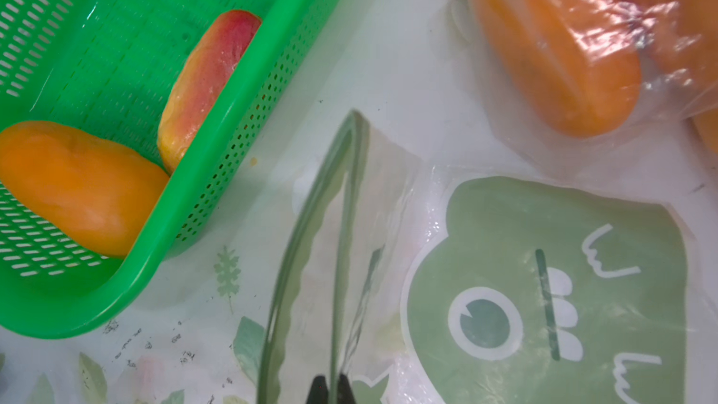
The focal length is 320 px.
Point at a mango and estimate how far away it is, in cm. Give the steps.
Location: (211, 62)
Edges: (159, 151), (242, 11)
Size in pixels = √((242 - 159)² + (151 - 11)²) = 163 px
True size ≈ 10.5 cm
Depth = focal length × true size / size in pixels = 320 × 10.5 / 163 = 20.6 cm
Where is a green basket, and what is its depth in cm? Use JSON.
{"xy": [50, 10], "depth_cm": 26.0}
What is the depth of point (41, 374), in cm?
25.6
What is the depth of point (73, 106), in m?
0.269
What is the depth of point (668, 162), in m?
0.202
